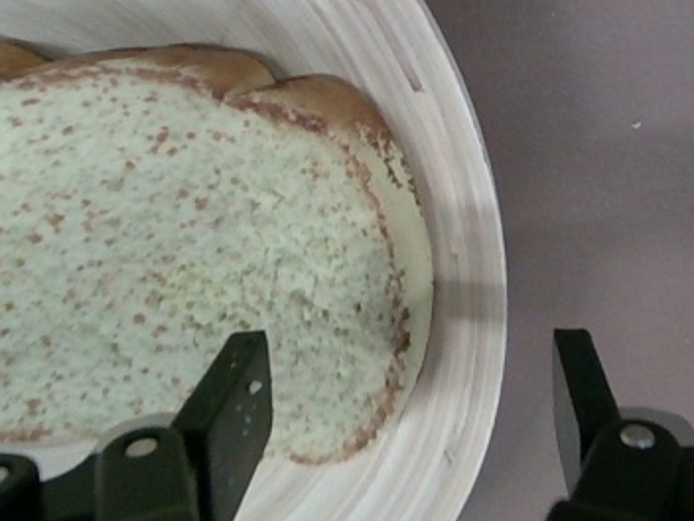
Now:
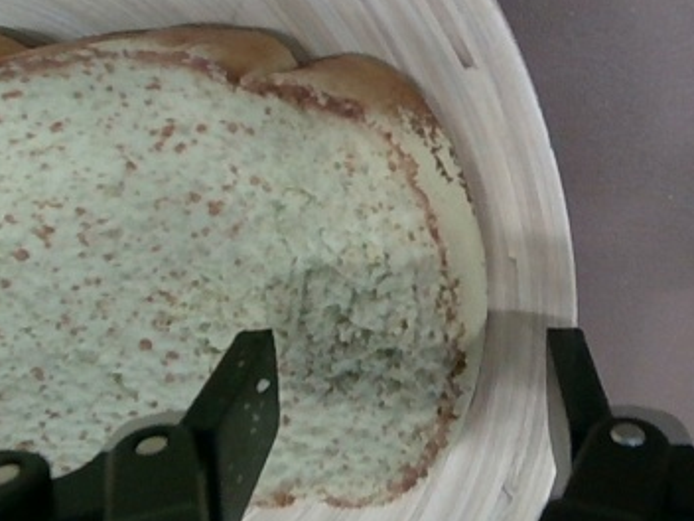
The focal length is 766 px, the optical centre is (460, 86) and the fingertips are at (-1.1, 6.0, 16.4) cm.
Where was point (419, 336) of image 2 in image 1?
[370, 317]
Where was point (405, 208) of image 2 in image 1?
[359, 208]
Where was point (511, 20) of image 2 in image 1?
[457, 52]
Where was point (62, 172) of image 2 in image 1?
[71, 169]
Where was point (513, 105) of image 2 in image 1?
[454, 124]
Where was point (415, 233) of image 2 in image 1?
[367, 230]
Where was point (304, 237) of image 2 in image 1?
[275, 231]
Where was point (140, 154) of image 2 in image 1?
[139, 156]
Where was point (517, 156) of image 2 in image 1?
[457, 166]
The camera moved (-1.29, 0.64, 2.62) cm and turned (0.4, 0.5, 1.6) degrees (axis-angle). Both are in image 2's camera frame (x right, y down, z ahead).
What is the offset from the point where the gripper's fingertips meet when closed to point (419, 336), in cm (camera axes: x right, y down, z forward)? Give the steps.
In image 1: (370, 317)
Lens distortion: small
Corrected for the turn = (370, 317) rotated by (-0.4, -0.5, -1.6) degrees = (370, 326)
Parallax in x = 370 - 419 = -49 px
Pixels from centre = 370 - 460 = -90 px
Depth = (focal length * move right - pixels from centre * move ahead) / parallax = (766 * (-1.29) - (-90) * 2.62) / (-49) = (-988.14 - (-235.8)) / (-49) = -752.34 / (-49) = 15.4 cm
Right of the camera = (x - centre x) * depth / focal length = (419 - 460) * 15.4 / 766 = -0.8 cm
Down from the camera = (y - centre y) * depth / focal length = (336 - 86) * 15.4 / 766 = 5.0 cm
From the fingertips = (right, down, depth) - fingertips = (-0.8, 5.0, 15.4) - (-1.1, 6.0, 16.4) = (0.3, -1.0, -1.0) cm
Between the fingers? maybe
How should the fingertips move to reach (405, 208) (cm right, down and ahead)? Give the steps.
In image 1: (359, 208)
Lens distortion: small
Corrected for the turn = (359, 208) rotated by (-0.4, -0.5, -1.6) degrees = (356, 217)
Parallax in x = 356 - 405 = -49 px
Pixels from centre = 356 - 460 = -104 px
Depth = (focal length * move right - pixels from centre * move ahead) / parallax = (766 * (-1.29) - (-104) * 2.62) / (-49) = (-988.14 - (-272.48)) / (-49) = -715.66 / (-49) = 14.6 cm
Right of the camera = (x - centre x) * depth / focal length = (405 - 460) * 14.6 / 766 = -1.0 cm
Down from the camera = (y - centre y) * depth / focal length = (208 - 86) * 14.6 / 766 = 2.3 cm
From the fingertips = (right, down, depth) - fingertips = (-1.0, 2.3, 14.6) - (-1.1, 6.0, 16.4) = (0.1, -3.7, -1.8) cm
Between the fingers? no
